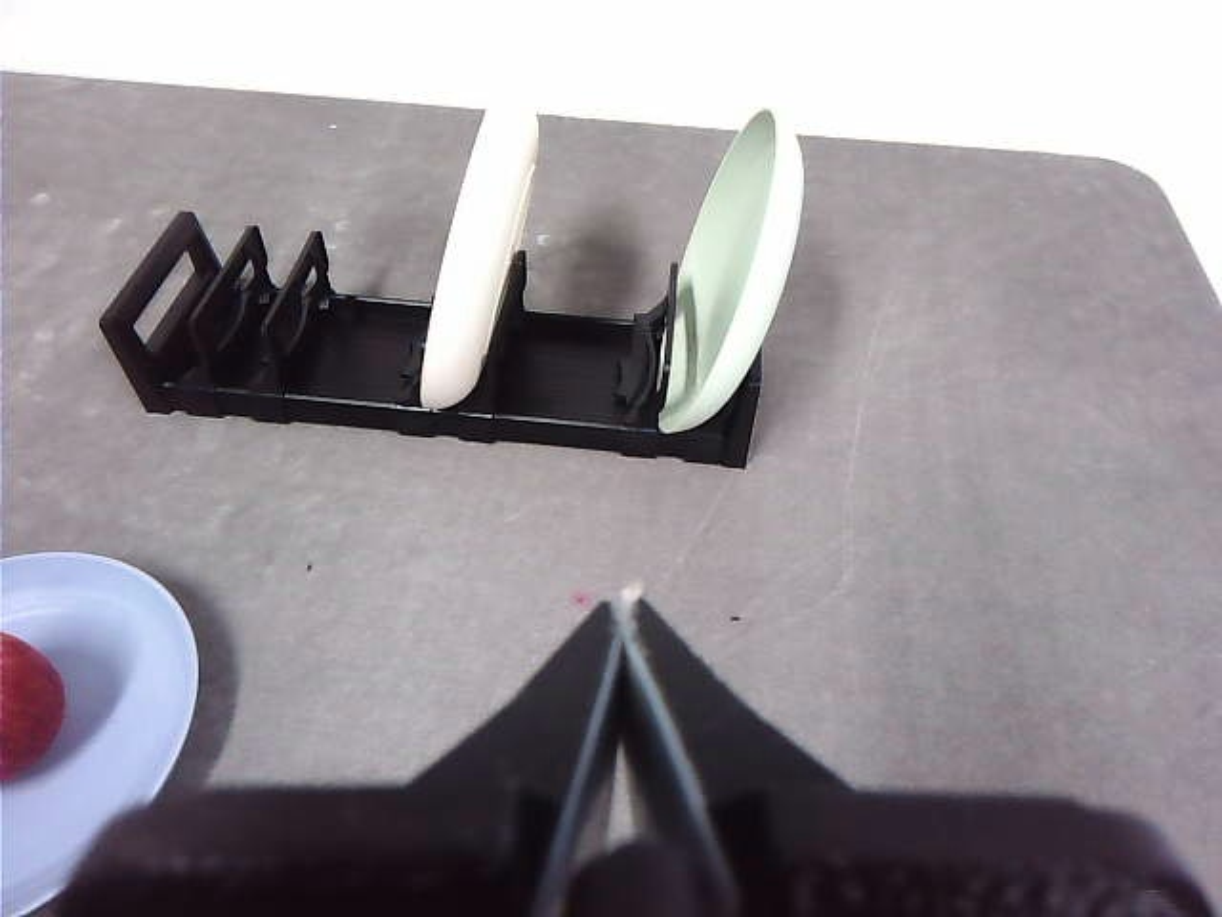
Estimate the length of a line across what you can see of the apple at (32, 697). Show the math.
Actual span ≈ 5.3 cm
Endpoints: (32, 648), (32, 765)
Span in pixels = 765 − 648 = 117 px
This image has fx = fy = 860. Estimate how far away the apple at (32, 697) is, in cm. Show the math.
Depth = focal length × actual span / span in pixels = 860 × 5.3 / 117 = 39.0 cm
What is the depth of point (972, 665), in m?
0.48
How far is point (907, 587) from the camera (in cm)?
51.0
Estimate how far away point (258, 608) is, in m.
0.48
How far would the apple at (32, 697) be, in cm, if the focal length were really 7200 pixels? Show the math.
Depth = focal length × actual span / span in pixels = 7200 × 5.3 / 117 = 326.2 cm
